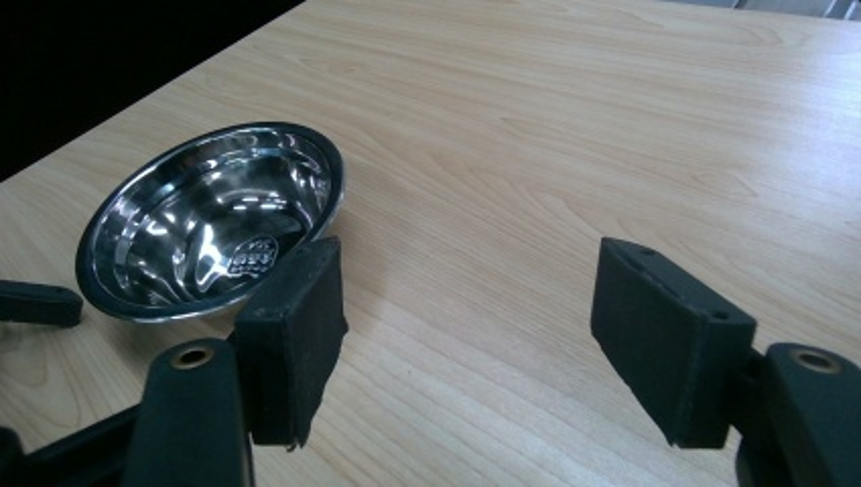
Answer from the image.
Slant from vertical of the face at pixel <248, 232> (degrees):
75 degrees
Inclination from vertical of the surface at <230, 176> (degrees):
42 degrees
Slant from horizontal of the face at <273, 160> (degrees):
50 degrees
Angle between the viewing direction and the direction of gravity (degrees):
41 degrees
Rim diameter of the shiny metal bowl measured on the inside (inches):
5 inches
